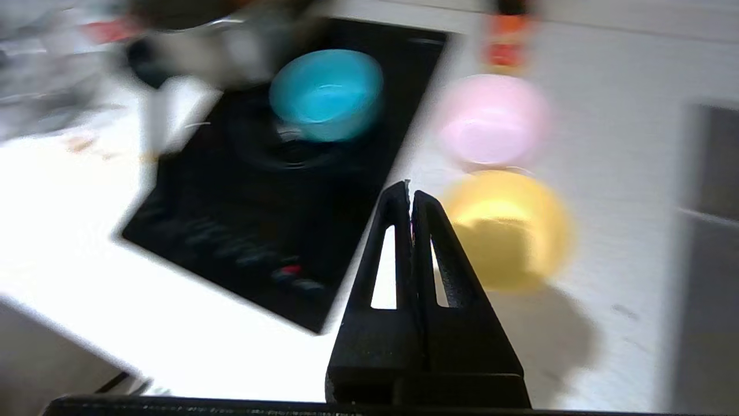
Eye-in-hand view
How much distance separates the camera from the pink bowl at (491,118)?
Around 44.4 cm.

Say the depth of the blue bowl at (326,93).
Around 49.6 cm.

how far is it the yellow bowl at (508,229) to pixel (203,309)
Around 33.3 cm.

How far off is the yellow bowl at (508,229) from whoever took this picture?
Around 37.6 cm.

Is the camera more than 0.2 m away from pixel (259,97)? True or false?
True.

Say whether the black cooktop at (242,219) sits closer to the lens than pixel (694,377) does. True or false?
False.

